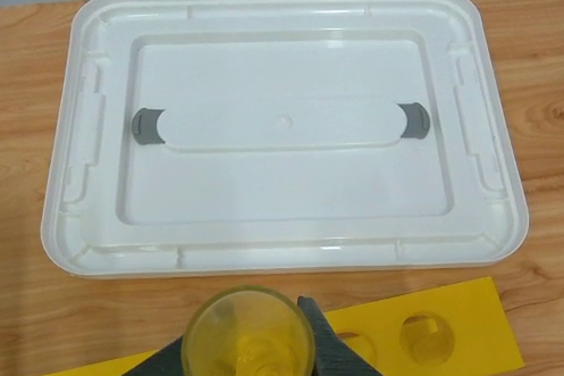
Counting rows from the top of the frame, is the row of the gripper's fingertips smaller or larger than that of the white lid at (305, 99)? larger
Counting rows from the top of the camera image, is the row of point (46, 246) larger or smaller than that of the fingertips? smaller
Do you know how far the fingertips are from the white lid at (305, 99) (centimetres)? 22.9
